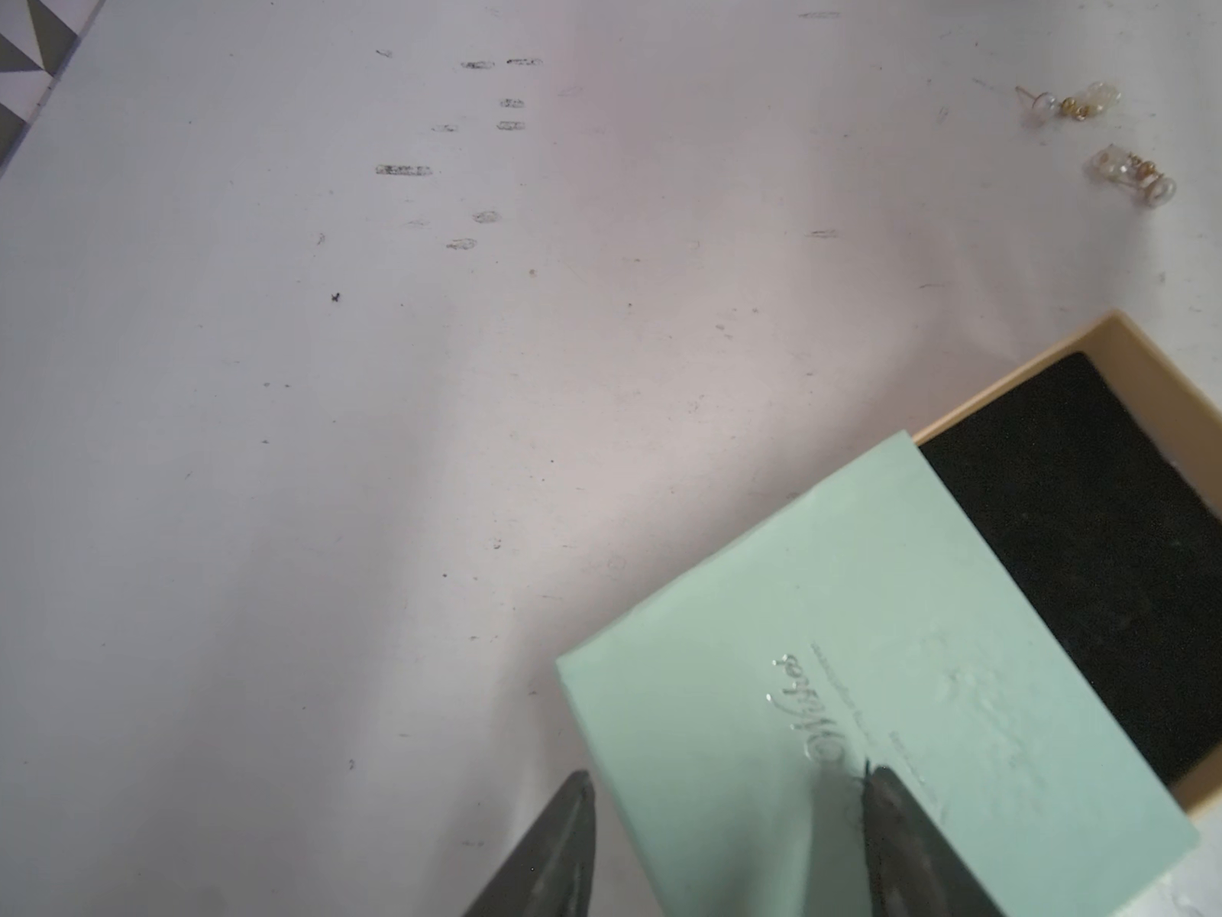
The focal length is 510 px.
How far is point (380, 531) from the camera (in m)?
0.159
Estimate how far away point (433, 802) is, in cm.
13.6
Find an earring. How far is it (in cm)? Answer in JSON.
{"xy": [1081, 106], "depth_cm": 18.6}
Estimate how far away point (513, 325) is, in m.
0.176
